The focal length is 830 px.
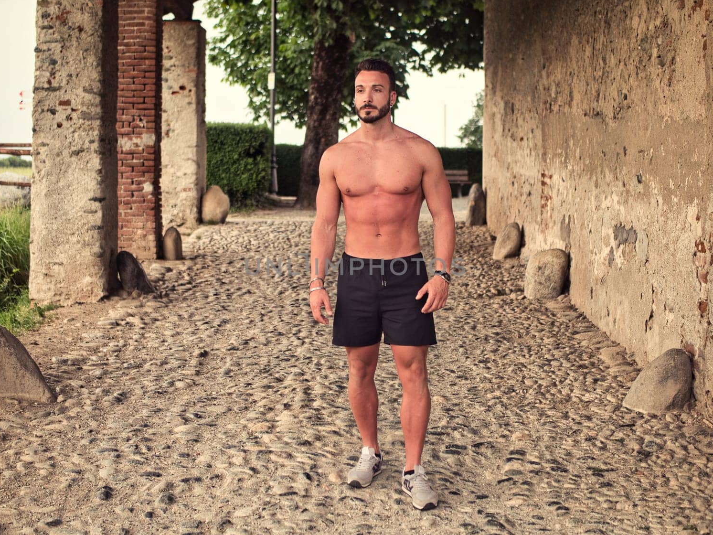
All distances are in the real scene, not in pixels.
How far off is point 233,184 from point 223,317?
9496 millimetres

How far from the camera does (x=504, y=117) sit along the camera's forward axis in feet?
37.9

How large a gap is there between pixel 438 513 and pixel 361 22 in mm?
14079

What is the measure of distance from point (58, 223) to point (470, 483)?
519cm

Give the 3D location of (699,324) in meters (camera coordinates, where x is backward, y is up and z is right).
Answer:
(-4.83, -0.33, 1.98)

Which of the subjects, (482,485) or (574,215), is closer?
(482,485)

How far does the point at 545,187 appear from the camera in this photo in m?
8.94

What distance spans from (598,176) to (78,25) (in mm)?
4804

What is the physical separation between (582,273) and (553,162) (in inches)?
64.5

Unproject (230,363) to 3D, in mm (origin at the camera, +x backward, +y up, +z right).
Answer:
(-5957, -684, -900)

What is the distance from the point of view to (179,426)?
15.2 feet

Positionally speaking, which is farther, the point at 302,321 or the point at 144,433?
the point at 302,321

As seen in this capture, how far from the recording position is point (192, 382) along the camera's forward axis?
217 inches

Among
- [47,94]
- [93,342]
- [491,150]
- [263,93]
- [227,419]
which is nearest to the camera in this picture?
[227,419]

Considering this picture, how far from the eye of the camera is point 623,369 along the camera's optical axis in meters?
5.70

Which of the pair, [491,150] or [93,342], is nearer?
[93,342]

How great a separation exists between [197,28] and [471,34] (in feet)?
29.6

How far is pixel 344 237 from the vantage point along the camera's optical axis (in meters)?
12.0

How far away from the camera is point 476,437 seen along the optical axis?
451 cm

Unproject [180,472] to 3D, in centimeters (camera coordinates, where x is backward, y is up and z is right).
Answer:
(-398, -98, -84)

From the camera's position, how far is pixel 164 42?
41.0 ft

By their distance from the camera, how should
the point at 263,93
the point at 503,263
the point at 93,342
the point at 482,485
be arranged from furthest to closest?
the point at 263,93, the point at 503,263, the point at 93,342, the point at 482,485

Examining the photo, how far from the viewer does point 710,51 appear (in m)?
4.67
